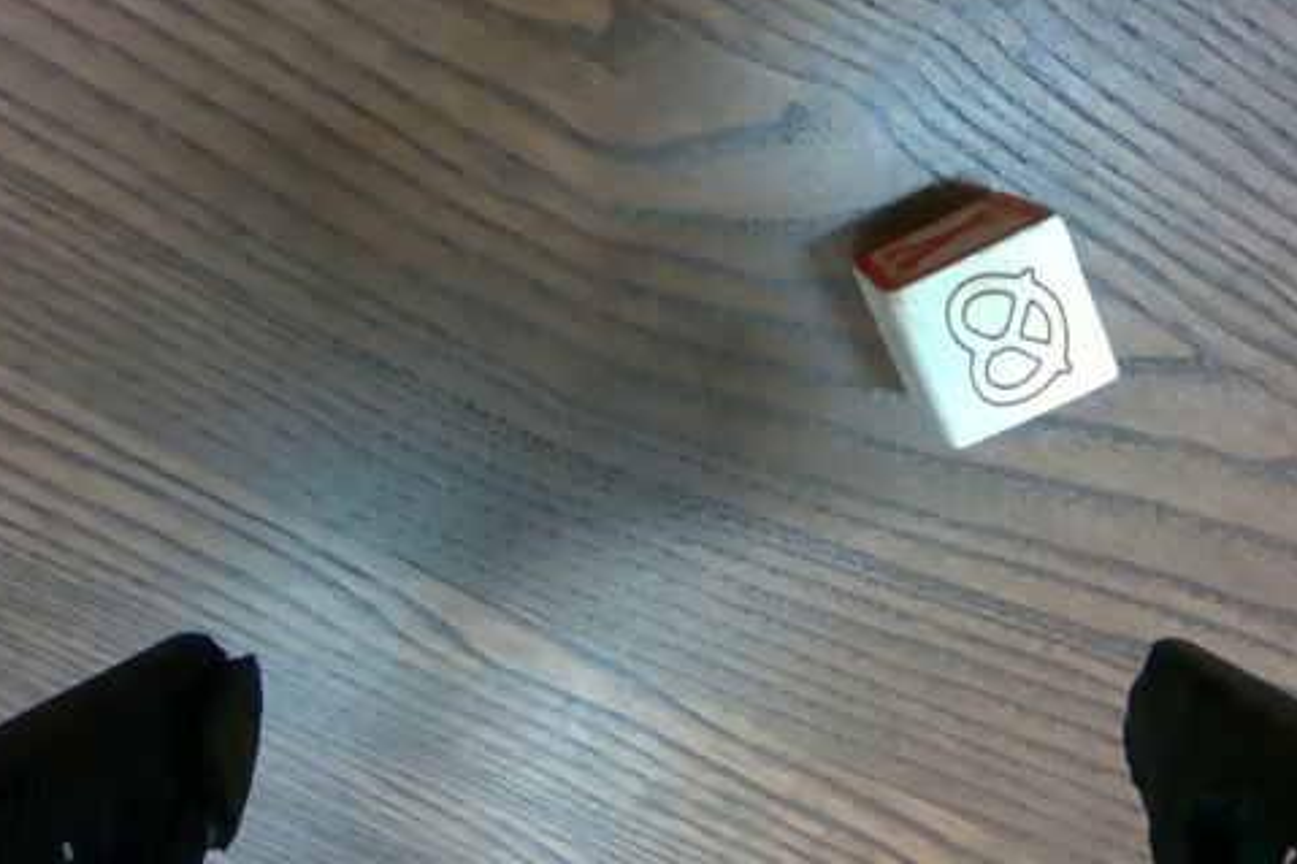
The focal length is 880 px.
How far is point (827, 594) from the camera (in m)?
0.19
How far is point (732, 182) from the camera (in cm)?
16.4
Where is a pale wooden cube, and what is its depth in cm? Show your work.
Pixel: (973, 285)
Endpoints: (895, 358), (1081, 275)
Apparent size = sqrt((1081 - 895)^2 + (358 - 275)^2) = 204 px
True size: about 3.1 cm
Depth = focal length * true size / apparent size = 880 * 3.1 / 204 = 13.4 cm
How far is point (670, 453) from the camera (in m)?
0.18
